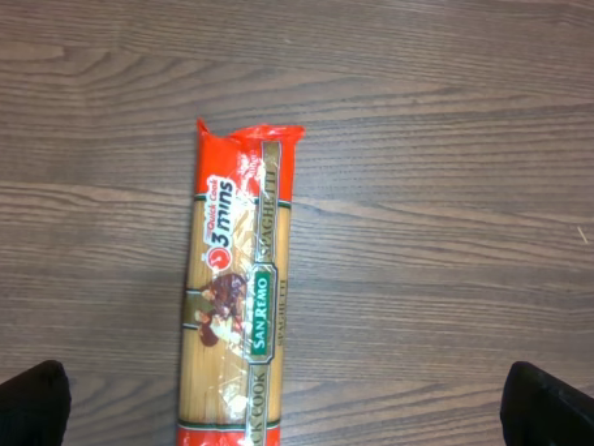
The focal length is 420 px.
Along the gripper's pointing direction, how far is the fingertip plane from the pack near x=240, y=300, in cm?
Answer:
Approximately 20.8 centimeters.
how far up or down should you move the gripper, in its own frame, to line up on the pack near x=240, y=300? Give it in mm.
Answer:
Down by 122 millimeters.
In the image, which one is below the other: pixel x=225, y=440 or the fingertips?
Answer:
Pixel x=225, y=440.
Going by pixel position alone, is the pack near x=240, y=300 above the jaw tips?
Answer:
Yes.
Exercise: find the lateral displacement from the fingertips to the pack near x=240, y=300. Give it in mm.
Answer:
Left by 30 millimeters.
